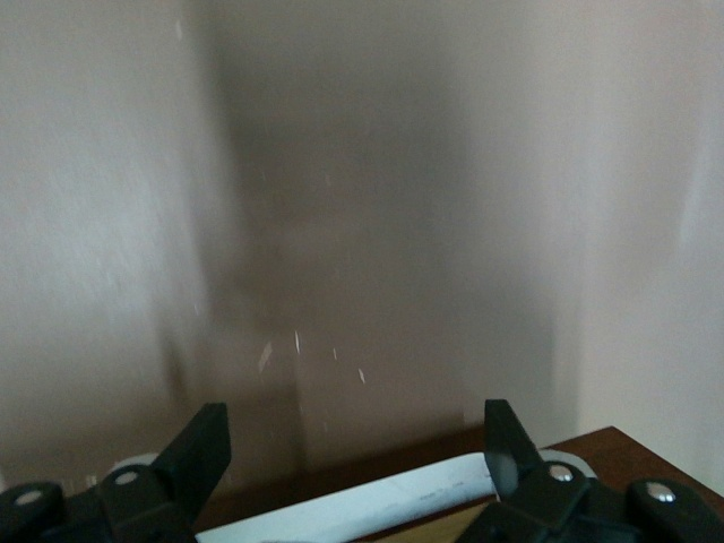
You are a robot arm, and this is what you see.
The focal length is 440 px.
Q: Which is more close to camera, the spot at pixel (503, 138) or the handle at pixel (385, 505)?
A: handle at pixel (385, 505)
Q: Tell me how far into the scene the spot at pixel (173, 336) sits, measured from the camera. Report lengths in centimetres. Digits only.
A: 25.2
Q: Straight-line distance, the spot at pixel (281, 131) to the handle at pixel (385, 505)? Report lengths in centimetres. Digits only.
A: 19.8
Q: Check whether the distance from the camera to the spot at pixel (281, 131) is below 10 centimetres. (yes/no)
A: No.
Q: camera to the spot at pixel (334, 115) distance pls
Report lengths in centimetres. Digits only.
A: 25.3
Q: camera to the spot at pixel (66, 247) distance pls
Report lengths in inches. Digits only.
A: 8.9
